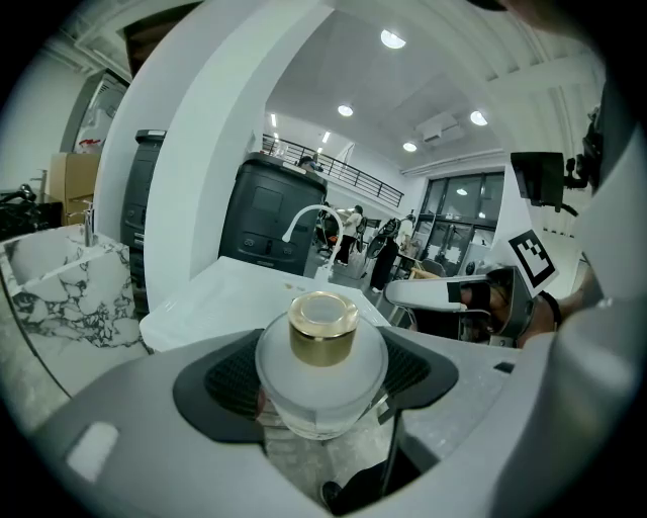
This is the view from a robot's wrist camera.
further back: the spot at pixel (239,295) or the spot at pixel (426,172) = The spot at pixel (426,172)
closer: the spot at pixel (212,167) or the spot at pixel (454,236) = The spot at pixel (212,167)
the spot at pixel (279,209) camera distance = 0.8 m
the spot at pixel (279,209) / the spot at pixel (454,236) distance = 6.3 m
